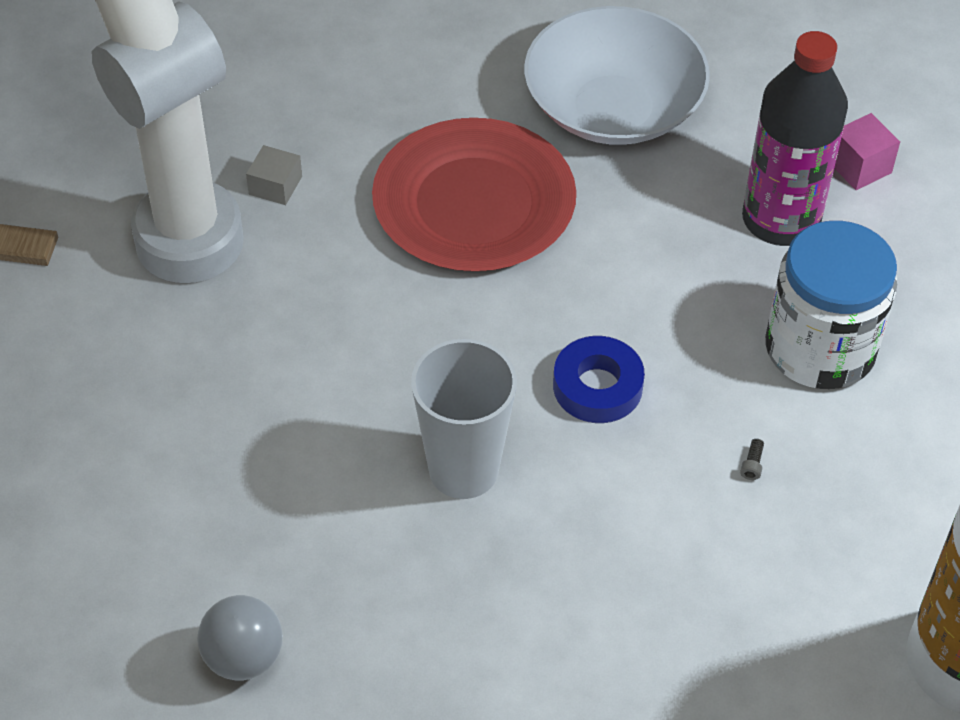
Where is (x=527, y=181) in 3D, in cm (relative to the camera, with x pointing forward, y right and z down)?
(156.6, 3.9, -14.6)

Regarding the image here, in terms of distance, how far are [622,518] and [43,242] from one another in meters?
0.510

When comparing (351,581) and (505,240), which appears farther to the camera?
(505,240)

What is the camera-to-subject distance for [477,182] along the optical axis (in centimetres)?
156.6

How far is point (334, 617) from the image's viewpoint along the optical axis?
4.361 feet

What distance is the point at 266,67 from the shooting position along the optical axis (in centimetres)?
164.8

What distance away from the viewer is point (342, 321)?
1484mm

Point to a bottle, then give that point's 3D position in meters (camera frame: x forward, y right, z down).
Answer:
(796, 143), at (1.439, 0.237, -0.162)

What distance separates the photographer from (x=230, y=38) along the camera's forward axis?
1.669 m

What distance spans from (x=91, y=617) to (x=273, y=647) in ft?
0.470

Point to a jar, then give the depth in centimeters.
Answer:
[831, 304], 136.8 centimeters

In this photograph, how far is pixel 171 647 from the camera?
131.4cm

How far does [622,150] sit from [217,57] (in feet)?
1.266

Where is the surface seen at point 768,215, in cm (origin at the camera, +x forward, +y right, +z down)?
(151.1, 22.7, -11.4)

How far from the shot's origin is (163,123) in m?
1.383

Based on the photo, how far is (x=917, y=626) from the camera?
128.5 cm

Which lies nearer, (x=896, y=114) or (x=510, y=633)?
(x=510, y=633)

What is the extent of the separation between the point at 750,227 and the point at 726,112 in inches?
5.19

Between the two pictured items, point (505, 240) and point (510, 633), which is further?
point (505, 240)
